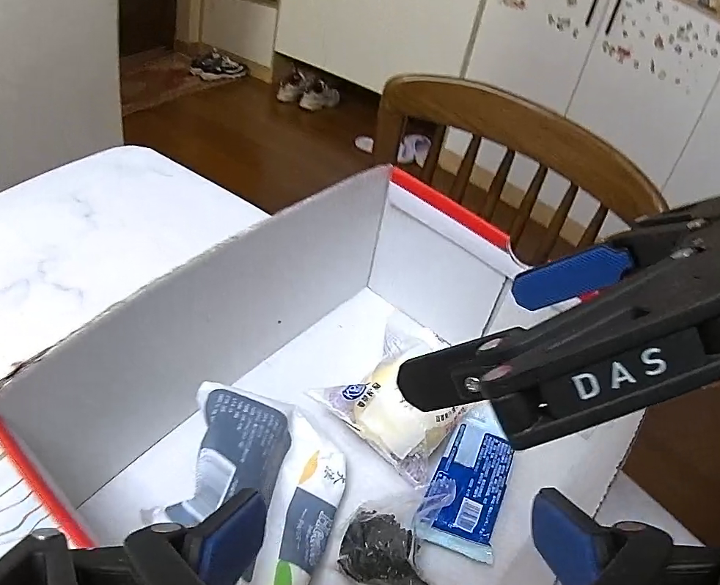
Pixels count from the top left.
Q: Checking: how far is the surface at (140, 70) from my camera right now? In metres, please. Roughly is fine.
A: Its depth is about 2.5 m.
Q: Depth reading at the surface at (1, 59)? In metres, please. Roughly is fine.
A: Roughly 0.9 m.
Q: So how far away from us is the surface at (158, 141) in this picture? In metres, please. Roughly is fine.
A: The camera is 2.1 m from the surface at (158, 141).
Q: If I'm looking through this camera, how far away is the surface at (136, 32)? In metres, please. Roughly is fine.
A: Looks like 2.6 m.
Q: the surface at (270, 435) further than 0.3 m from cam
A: No.
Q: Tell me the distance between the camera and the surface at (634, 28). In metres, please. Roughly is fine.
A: Roughly 1.4 m from the viewpoint.
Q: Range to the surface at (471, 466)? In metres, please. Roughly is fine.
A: Roughly 0.3 m.
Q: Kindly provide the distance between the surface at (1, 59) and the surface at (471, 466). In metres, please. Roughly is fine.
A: That's roughly 1.1 m.
